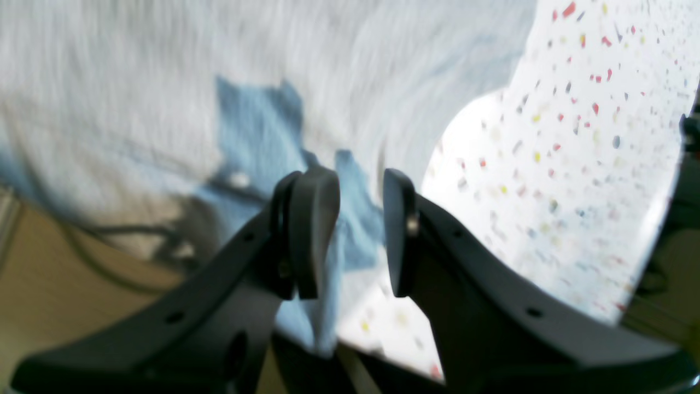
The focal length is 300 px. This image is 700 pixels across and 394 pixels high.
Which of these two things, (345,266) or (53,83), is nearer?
(53,83)

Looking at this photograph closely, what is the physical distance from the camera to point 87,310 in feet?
2.521

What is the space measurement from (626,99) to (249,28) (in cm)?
37.9

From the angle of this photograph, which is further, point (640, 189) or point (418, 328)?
point (640, 189)

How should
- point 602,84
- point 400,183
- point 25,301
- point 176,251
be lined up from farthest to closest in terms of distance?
point 25,301 → point 602,84 → point 176,251 → point 400,183

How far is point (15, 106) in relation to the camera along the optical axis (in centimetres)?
11.4

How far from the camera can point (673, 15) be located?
32.3 centimetres

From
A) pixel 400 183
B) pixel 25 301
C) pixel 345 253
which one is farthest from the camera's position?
pixel 25 301

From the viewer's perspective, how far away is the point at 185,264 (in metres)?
0.139

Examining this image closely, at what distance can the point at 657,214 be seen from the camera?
38.0cm

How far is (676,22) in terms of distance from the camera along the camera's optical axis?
33.0 cm

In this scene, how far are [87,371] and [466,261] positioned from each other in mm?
70

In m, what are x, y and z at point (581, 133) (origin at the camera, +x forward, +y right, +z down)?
(0.291, 0.225, -0.062)

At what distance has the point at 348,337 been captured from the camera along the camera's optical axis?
0.217 metres

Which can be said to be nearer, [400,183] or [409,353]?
[400,183]

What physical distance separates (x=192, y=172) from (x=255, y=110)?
0.045 m

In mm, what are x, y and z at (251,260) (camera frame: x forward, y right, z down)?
(72, -24, 15)

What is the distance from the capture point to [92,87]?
0.127 m

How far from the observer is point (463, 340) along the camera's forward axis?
69 millimetres

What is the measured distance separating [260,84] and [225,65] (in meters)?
0.018

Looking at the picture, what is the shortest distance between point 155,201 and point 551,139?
0.310m

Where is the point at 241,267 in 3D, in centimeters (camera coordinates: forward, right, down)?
(6.9, -2.5, 1.6)

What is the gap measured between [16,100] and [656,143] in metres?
0.552
